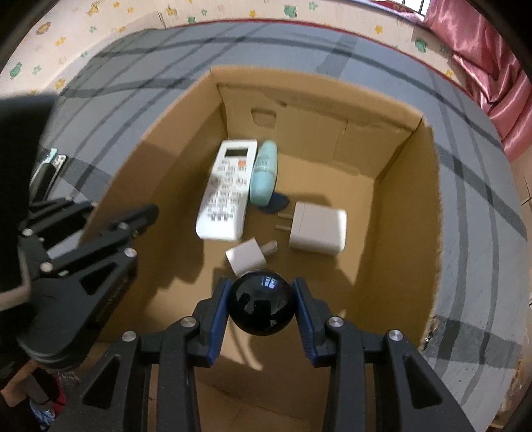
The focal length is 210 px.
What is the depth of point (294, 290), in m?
0.109
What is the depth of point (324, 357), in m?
0.063
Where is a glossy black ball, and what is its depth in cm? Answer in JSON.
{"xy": [261, 302], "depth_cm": 9.7}
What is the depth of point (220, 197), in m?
0.202
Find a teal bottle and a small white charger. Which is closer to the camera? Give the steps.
Teal bottle: at (264, 173), depth ≈ 20.6 cm
Small white charger: at (247, 257), depth ≈ 17.3 cm
Comparison: 17.3 < 20.6
Closer: small white charger
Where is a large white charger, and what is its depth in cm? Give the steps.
Position in the image: (317, 228)
Opposite edges: (308, 250), (316, 204)
Size in pixels = √((316 − 308)² + (250 − 204)²) = 47 px
True size ≈ 4.3 cm
Depth = focal length × true size / size in pixels = 210 × 4.3 / 47 = 19.2 cm
